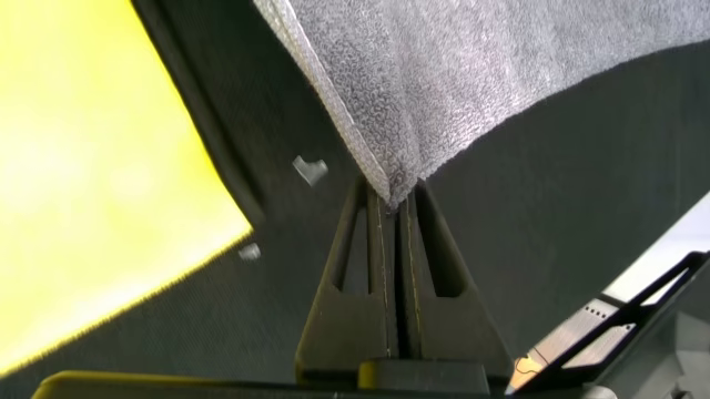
Input: What's the camera's distance to the surface at (62, 212) in millimeters? Tell me briefly.
Output: The surface at (62, 212) sits about 124 mm away.
Input: Let me know the depth of the surface at (266, 42). Answer in millimeters. Tell me briefly.
Output: 151 mm, roughly.
Input: Let me know whether the surface at (578, 194) is farther from the camera than 600 mm. (yes/no)
Output: No.
